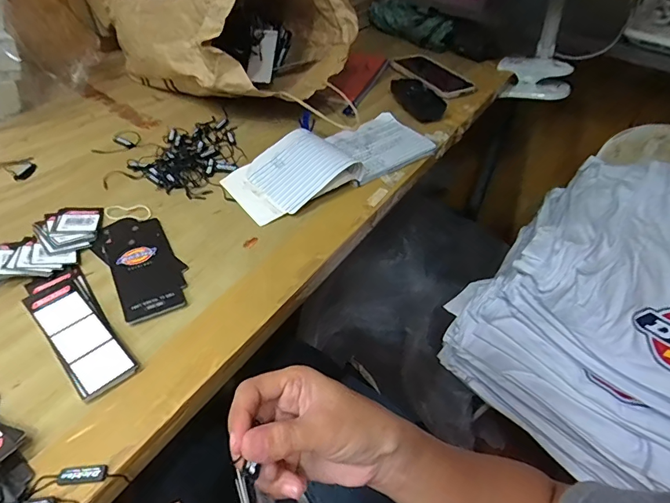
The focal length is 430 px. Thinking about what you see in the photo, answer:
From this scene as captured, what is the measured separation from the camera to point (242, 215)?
47.8cm

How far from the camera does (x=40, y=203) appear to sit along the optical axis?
471 millimetres

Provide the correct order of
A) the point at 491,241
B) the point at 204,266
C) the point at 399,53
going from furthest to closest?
1. the point at 491,241
2. the point at 399,53
3. the point at 204,266

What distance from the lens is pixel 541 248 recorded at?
0.688m

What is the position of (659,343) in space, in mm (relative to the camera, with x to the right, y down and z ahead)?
(499, 142, 664)

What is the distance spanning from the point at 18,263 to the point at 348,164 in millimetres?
339

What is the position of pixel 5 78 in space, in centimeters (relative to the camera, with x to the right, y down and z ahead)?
(-42.3, -22.2, 55.4)

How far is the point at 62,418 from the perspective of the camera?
0.307 m

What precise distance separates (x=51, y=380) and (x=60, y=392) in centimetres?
1.5

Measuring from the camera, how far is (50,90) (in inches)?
25.51

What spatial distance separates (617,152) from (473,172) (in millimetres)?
552

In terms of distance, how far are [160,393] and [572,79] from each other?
0.923 m

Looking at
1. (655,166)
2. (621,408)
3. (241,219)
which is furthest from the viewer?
(655,166)

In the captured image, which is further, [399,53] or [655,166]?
[399,53]

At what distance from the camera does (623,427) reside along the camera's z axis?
2.241ft

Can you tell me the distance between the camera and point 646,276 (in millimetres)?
687

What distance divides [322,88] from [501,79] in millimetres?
425

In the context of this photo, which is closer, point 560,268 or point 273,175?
point 273,175

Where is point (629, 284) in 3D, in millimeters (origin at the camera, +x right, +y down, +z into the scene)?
(461, 52, 676)

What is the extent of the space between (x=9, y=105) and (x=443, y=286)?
36.02 inches

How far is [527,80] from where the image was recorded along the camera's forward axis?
821 millimetres

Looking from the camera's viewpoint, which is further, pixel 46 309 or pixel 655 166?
pixel 655 166

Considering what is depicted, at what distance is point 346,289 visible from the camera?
1.053m
